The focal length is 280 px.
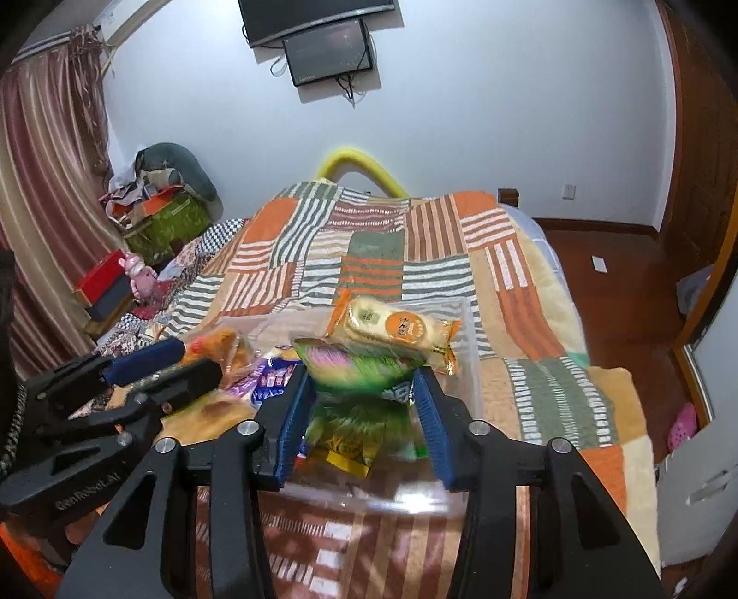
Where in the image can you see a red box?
[102, 281]

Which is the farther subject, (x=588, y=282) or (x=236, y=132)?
(x=236, y=132)

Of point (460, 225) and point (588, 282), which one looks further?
point (588, 282)

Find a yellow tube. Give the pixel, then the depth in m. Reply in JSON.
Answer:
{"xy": [351, 156], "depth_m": 1.320}

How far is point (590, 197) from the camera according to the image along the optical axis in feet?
3.936

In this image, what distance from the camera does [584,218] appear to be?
1.302 metres

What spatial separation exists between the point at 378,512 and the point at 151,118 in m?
2.192

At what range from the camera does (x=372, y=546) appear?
148mm

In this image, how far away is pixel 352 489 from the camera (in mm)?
186

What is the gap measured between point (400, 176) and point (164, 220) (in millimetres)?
1326

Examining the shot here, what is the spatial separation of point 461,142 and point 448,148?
75 mm

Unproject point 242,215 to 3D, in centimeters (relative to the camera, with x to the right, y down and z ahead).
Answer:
(-75.6, -58.0, 165.8)

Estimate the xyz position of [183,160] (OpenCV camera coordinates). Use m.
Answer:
(-1.045, -0.861, 1.285)

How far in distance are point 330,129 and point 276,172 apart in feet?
1.326

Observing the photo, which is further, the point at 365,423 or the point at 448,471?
the point at 365,423

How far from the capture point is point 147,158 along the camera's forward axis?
1228 millimetres

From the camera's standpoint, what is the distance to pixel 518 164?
3.958 feet

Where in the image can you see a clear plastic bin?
[471, 341]

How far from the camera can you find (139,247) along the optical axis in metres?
1.326

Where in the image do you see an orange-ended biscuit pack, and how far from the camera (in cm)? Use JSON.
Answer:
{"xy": [392, 327], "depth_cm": 20.8}

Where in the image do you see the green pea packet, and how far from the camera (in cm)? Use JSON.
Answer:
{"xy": [355, 369], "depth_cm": 11.4}

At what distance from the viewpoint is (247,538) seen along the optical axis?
0.040 m
